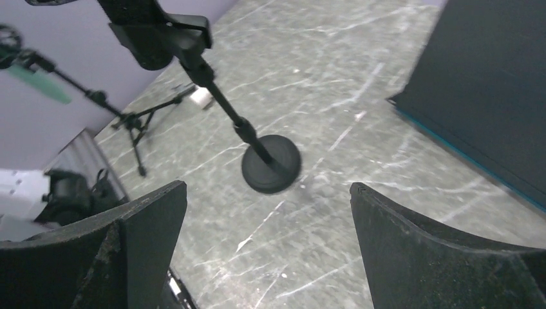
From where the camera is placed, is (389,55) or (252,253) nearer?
(252,253)

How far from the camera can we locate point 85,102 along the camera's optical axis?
0.69m

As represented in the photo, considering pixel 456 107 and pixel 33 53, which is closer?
pixel 456 107

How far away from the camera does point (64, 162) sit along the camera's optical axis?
2.275 ft

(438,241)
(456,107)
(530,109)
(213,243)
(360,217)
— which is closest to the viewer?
(438,241)

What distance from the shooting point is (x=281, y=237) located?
447 millimetres

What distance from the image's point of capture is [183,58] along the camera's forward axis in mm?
236

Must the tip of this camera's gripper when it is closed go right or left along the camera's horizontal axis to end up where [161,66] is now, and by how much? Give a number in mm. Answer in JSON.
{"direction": "left", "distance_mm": 110}

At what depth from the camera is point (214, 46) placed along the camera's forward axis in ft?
2.35

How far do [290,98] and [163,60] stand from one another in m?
0.33

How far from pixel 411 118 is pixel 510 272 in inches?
17.28

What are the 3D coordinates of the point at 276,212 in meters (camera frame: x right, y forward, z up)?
(-0.003, 0.468, -0.099)

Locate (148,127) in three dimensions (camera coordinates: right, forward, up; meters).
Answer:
(-0.307, 0.659, 0.060)

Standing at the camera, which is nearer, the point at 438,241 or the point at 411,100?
the point at 438,241

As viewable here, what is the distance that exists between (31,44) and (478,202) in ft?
2.78

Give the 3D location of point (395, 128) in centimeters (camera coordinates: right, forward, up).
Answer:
(19.6, 46.7, 4.2)

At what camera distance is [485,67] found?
332mm

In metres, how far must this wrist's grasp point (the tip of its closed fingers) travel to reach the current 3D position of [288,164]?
0.33

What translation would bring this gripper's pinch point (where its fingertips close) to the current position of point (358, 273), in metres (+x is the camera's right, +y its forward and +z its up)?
(0.119, 0.241, -0.150)

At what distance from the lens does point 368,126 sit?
1.587 ft

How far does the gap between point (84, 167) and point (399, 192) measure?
0.69 meters

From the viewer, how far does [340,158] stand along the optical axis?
47.5cm

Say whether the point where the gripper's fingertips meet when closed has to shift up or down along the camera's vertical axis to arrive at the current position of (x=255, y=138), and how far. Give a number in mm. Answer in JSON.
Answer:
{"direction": "up", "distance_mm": 39}

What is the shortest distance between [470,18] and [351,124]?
22.3 centimetres

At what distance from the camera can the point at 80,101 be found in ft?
2.26

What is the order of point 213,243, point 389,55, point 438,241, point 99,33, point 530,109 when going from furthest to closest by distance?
1. point 99,33
2. point 389,55
3. point 213,243
4. point 530,109
5. point 438,241

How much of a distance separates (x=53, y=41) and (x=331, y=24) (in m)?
0.60
